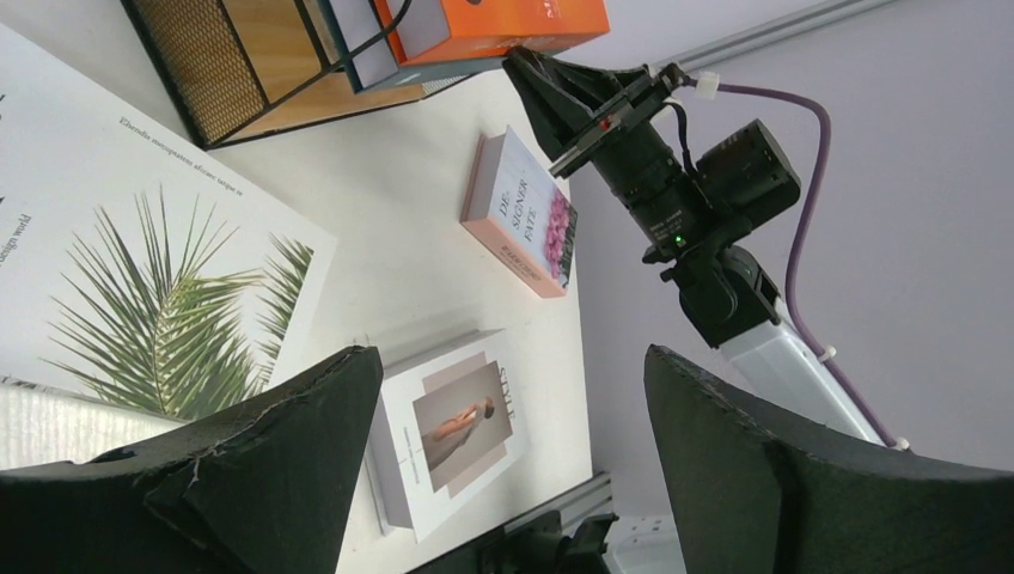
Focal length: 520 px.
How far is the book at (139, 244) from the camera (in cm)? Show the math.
Actual size ≈ 17.3 cm
Edge pixels: (100, 398), (169, 130)
Size in the image = √((169 - 100)² + (398 - 130)²) = 277 px
Depth = focal length · actual size / size in the image = 520 · 17.3 / 277 = 32.5 cm
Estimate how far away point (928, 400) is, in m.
0.692
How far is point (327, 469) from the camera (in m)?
0.111
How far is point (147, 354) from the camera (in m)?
0.313
